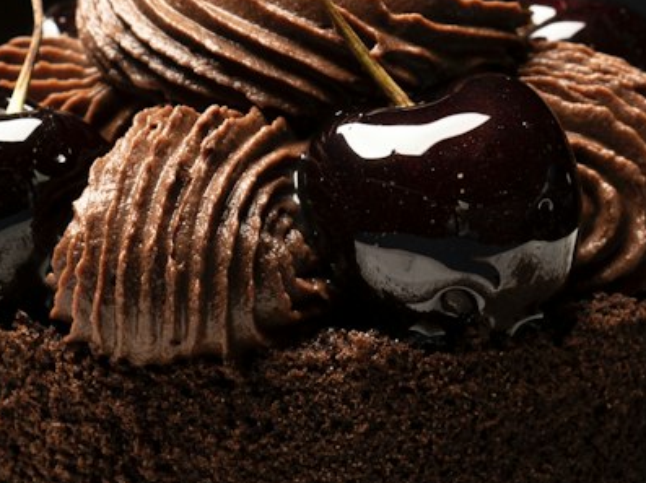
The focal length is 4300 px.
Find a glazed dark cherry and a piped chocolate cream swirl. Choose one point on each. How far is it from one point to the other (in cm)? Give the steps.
Glazed dark cherry: pixel (446, 207), depth: about 38.9 cm
Piped chocolate cream swirl: pixel (279, 26), depth: about 43.3 cm
Difference in the image plane: about 2.3 cm
Depth difference = 43.3 - 38.9 = 4.4 cm
Straight-line distance = sqrt(difference in the image plane^2 + depth difference^2) = sqrt(2.3^2 + 4.4^2) = 5.0 cm
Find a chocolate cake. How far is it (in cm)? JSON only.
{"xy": [274, 334], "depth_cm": 40.6}
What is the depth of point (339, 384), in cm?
40.1
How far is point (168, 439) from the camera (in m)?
0.405
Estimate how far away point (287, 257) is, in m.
0.405
